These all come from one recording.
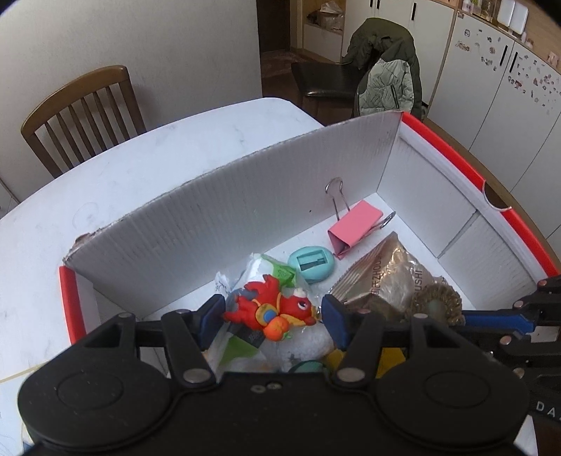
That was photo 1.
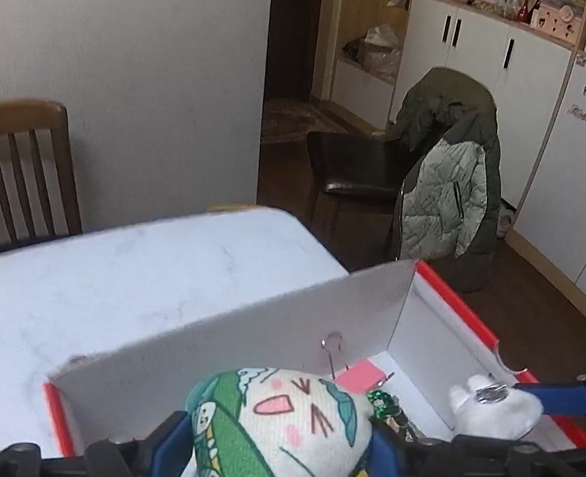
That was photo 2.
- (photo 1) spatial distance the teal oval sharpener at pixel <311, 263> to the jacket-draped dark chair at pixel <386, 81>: 1033 mm.
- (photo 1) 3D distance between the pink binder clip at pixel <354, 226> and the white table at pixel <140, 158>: 295 mm.
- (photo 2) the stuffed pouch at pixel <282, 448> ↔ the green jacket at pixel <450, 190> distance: 1205 mm.
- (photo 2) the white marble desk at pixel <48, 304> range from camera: 400 mm.
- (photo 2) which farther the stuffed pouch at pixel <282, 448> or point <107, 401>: Point <107, 401>.
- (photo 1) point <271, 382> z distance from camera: 57 mm.
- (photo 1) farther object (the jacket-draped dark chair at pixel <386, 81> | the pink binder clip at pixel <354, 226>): The jacket-draped dark chair.
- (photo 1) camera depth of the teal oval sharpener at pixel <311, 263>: 211 mm.
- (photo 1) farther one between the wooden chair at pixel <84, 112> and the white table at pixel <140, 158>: The wooden chair.
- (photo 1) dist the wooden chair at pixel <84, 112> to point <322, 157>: 957 mm.
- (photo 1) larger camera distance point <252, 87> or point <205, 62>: Point <252, 87>.
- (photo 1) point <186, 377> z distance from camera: 57 mm.
